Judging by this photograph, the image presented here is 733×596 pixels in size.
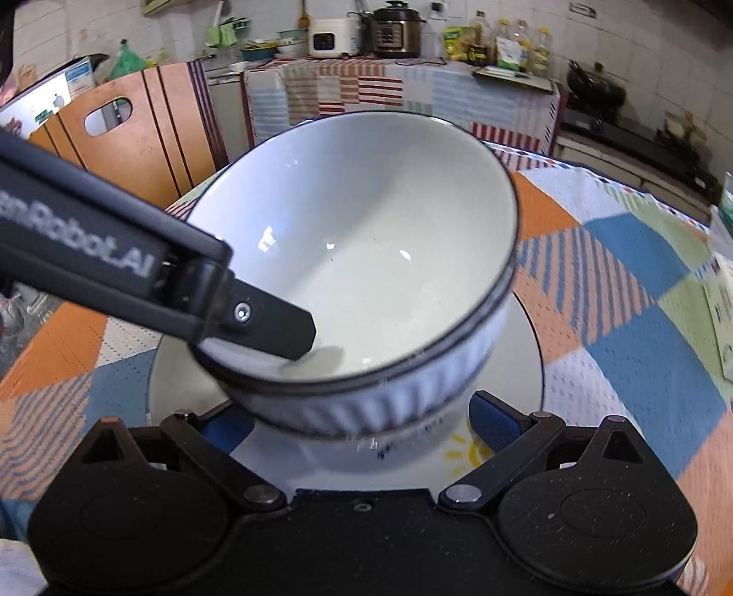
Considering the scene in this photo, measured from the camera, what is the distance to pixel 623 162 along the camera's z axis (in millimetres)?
818

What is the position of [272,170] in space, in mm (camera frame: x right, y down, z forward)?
(-39, -66, 138)

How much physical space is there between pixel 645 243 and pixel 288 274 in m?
0.394

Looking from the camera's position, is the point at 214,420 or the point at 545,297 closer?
the point at 214,420

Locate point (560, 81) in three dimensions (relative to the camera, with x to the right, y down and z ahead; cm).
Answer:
(82.1, -98.7, 98.4)

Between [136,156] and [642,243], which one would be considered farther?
[136,156]

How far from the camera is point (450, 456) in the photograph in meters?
0.143

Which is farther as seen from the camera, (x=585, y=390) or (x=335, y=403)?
(x=585, y=390)

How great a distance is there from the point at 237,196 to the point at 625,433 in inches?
6.38

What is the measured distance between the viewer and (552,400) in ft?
0.620

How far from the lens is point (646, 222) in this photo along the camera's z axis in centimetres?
31.9

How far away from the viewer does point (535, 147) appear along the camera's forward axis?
0.962 meters

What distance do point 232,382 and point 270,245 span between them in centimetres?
8.1

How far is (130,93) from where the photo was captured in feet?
1.301

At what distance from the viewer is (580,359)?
0.676ft

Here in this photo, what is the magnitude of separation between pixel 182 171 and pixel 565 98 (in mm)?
1152

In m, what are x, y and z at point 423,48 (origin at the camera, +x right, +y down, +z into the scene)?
(0.276, -1.220, 1.172)

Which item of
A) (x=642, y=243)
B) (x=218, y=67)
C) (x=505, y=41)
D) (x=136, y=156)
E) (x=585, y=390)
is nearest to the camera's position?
(x=585, y=390)

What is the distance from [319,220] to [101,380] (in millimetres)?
221

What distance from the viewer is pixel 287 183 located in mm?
142

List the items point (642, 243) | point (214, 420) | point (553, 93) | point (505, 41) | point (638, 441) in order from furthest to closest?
point (505, 41)
point (553, 93)
point (642, 243)
point (214, 420)
point (638, 441)

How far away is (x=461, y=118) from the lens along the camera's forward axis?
3.345 ft

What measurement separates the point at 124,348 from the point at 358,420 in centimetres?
24.5
